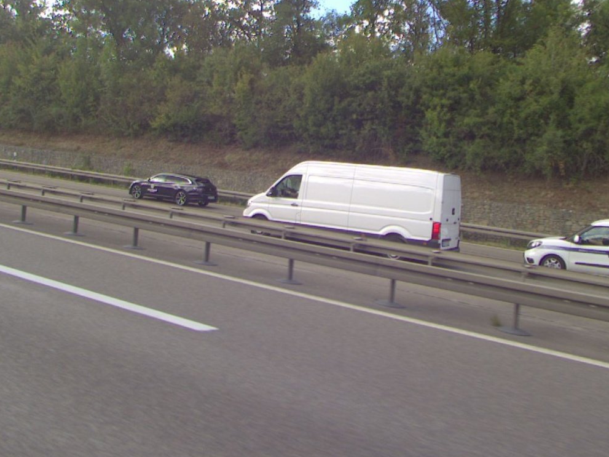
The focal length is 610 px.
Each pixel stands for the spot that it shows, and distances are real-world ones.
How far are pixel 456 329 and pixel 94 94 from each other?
4109 centimetres

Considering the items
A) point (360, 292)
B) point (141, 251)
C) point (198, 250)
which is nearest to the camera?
point (360, 292)

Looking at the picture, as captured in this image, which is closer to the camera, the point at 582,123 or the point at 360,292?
the point at 360,292

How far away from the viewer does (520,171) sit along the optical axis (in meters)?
28.2

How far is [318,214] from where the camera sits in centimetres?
1778

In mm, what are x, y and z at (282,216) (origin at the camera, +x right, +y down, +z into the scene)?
(-666, -367, 18403)

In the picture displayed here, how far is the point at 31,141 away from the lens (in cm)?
4420

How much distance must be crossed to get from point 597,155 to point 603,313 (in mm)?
20686

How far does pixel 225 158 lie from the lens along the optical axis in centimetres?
3571

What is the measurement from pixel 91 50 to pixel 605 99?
35.7 meters

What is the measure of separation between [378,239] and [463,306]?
4270 millimetres

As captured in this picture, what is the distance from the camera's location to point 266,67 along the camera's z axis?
3693cm

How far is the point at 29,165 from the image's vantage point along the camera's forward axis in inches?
1625

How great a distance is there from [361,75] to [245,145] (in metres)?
8.19

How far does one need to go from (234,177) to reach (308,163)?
4.24 meters

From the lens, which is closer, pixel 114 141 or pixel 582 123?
pixel 582 123

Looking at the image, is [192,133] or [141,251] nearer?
[141,251]

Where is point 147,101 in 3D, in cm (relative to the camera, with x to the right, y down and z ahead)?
(-1110, -866, 4233)

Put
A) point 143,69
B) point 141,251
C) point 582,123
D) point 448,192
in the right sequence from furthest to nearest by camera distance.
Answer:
1. point 143,69
2. point 582,123
3. point 448,192
4. point 141,251

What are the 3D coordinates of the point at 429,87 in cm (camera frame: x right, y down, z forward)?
(639, -699, 3101)

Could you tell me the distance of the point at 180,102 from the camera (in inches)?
1516

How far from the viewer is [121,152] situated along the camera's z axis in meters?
39.4

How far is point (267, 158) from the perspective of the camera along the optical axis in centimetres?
3461
